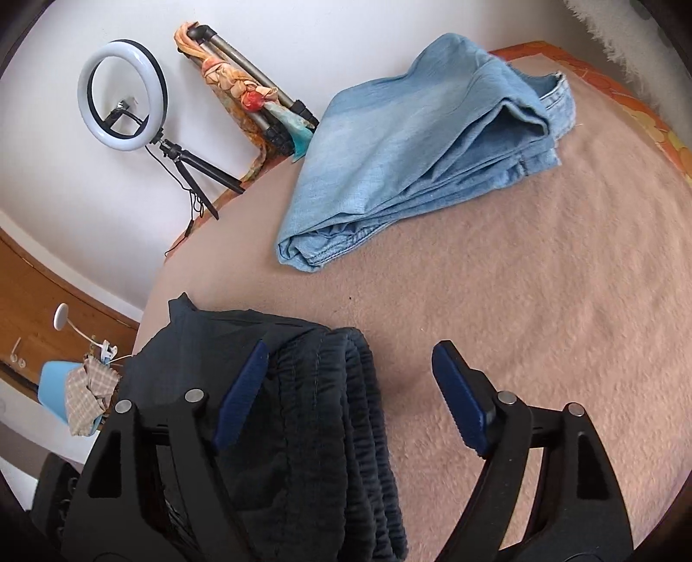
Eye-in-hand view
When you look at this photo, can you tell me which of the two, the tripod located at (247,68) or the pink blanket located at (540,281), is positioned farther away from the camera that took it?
tripod
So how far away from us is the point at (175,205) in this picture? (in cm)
63.8
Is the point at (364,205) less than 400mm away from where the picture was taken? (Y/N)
Y
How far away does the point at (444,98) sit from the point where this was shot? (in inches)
7.4
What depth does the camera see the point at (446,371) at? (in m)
0.094
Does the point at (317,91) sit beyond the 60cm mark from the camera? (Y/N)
N
